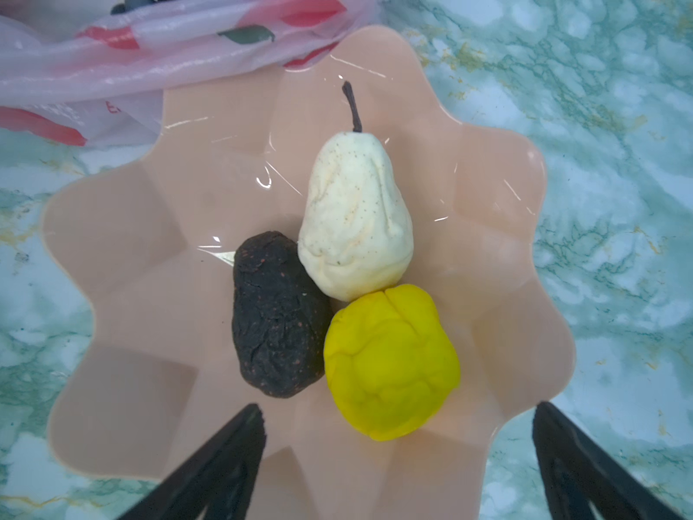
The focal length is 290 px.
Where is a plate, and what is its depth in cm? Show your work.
Pixel: (106, 269)
Edges: (75, 284), (535, 269)
Size in pixels = √((535 - 75)² + (284 - 269)²) = 460 px
True size ≈ 23.2 cm
Depth = focal length · true size / size in pixels = 290 · 23.2 / 460 = 14.6 cm
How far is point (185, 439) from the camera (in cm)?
14.7
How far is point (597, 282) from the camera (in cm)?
21.6
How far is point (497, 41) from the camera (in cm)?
22.8
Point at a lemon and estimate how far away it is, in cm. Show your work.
Pixel: (390, 360)
Edges: (330, 390), (447, 336)
Size in pixels = √((447 - 330)² + (390 - 336)²) = 129 px
True size ≈ 5.9 cm
Depth = focal length · true size / size in pixels = 290 · 5.9 / 129 = 13.3 cm
